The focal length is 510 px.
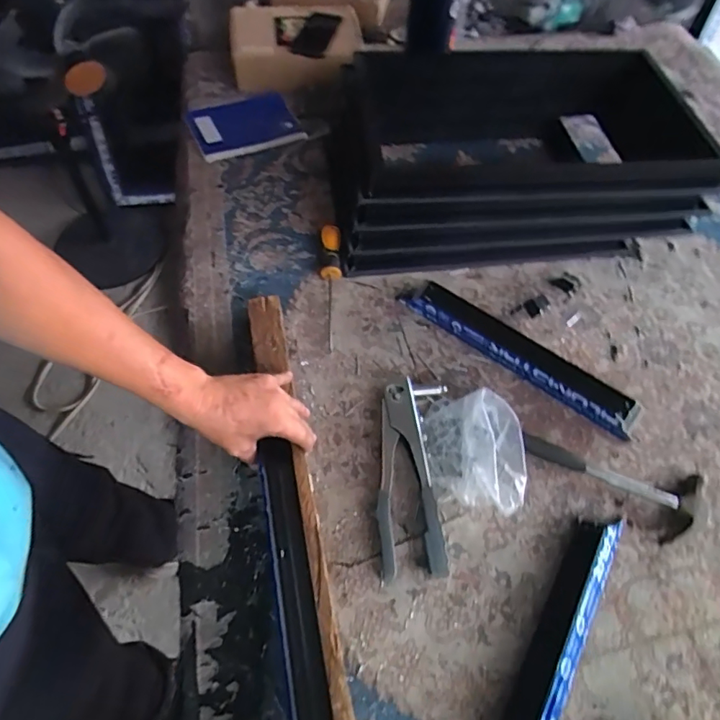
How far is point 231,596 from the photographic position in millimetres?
548

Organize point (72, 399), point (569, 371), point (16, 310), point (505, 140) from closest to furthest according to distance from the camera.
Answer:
point (16, 310) → point (569, 371) → point (505, 140) → point (72, 399)

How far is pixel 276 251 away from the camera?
837mm

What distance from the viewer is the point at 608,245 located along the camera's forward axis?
2.662ft

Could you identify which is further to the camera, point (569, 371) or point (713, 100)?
point (713, 100)

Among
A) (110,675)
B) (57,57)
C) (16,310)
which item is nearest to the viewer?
(16,310)

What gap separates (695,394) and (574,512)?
25.8 centimetres

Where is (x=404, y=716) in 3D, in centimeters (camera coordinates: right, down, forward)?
(4.3, 34.8, 49.4)

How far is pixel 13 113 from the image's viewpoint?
169.4cm

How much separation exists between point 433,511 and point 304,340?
30.4 cm

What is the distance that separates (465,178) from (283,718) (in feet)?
2.26

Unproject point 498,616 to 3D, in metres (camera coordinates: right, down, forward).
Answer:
(0.148, 0.275, 0.542)

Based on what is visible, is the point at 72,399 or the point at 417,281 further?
the point at 72,399

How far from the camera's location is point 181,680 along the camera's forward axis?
515mm

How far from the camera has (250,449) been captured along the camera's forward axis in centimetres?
55.5

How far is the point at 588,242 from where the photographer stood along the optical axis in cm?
80.0

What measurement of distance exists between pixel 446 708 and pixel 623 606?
0.22 meters

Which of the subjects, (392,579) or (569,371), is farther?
(569,371)

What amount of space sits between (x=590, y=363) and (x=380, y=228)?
360 mm

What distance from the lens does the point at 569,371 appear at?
0.65 m

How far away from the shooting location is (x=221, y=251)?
0.83m

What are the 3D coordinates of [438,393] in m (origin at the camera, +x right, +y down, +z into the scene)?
(0.105, 0.045, 0.677)

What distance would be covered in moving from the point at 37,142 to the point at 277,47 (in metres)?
1.12
